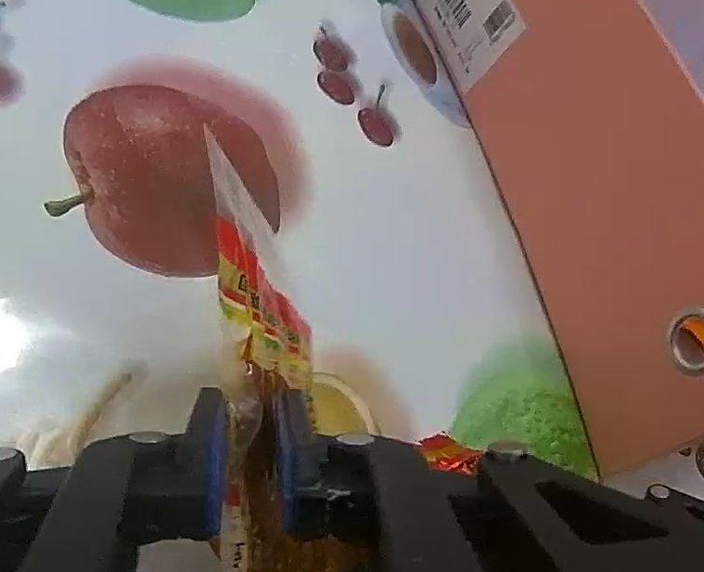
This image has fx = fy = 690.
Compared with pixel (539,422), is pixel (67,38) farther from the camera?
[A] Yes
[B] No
B
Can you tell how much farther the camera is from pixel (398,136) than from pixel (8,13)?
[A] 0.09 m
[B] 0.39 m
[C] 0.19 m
A
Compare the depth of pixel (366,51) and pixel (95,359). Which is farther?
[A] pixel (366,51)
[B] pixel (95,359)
A
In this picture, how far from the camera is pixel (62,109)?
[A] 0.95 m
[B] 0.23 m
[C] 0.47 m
B
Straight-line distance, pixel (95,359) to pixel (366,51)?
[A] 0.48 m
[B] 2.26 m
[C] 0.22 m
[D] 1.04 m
C
